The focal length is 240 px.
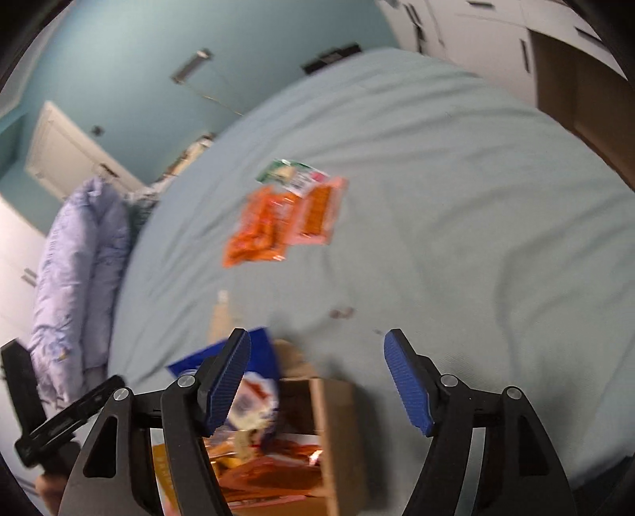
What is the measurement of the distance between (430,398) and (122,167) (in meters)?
2.490

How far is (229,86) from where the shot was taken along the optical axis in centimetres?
134.3

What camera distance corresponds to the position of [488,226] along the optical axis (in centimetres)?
19.5

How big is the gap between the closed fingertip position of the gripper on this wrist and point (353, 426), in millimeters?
104

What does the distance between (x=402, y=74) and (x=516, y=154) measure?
396mm

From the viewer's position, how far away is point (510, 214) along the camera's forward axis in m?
0.185

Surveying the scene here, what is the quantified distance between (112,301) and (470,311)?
973 millimetres

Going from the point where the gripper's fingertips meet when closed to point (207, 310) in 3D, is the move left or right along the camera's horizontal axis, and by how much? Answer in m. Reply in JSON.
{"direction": "left", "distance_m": 0.172}

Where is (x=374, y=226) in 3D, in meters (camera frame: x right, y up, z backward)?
(0.063, 0.044, -0.270)

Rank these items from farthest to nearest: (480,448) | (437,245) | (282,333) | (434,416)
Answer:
1. (282,333)
2. (437,245)
3. (480,448)
4. (434,416)

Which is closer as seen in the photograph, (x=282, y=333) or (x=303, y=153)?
(x=282, y=333)

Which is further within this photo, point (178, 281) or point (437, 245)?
point (178, 281)

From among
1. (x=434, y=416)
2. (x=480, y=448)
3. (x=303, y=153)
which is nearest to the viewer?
(x=434, y=416)

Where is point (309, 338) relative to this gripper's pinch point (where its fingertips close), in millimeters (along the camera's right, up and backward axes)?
(-10, -37, -113)

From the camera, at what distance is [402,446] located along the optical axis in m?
0.147

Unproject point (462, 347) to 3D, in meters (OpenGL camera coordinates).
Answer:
(0.112, -0.064, -0.162)

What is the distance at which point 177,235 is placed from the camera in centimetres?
60.0

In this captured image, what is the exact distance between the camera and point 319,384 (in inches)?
6.03

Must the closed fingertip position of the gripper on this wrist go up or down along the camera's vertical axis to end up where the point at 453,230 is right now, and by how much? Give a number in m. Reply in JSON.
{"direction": "up", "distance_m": 0.071}

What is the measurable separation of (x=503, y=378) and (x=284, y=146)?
55.2 cm

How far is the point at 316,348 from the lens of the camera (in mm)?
231

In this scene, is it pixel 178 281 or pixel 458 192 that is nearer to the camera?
pixel 458 192

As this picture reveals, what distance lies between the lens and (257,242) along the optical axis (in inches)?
14.37

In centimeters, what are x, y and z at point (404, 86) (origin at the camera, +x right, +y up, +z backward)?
(18.1, 37.5, -39.9)

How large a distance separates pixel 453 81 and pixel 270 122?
52.1 cm

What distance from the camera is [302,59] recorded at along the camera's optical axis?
126.8 cm

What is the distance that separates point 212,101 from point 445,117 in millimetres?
1754
